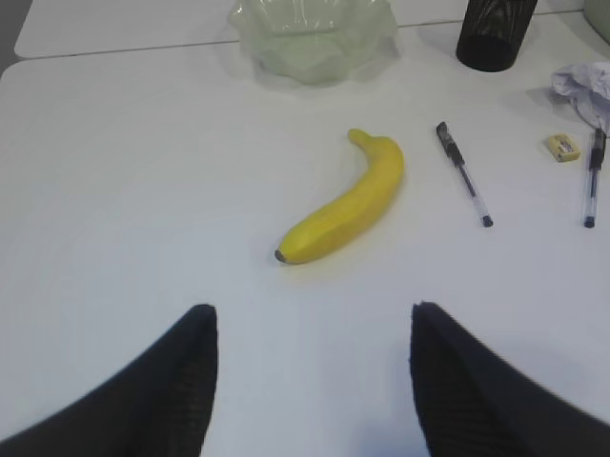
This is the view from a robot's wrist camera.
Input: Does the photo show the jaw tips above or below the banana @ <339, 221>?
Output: Below
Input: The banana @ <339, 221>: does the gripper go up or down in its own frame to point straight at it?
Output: Down
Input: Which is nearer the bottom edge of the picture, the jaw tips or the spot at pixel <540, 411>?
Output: The spot at pixel <540, 411>
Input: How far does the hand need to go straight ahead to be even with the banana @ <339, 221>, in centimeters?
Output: Approximately 29.0 cm
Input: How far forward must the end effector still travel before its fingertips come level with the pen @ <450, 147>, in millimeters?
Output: Approximately 417 mm
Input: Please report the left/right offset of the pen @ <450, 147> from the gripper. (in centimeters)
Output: 15.6 cm right
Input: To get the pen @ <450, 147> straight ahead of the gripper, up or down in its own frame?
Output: Down
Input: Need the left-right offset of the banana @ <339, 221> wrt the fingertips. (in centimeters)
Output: 2.6 cm right
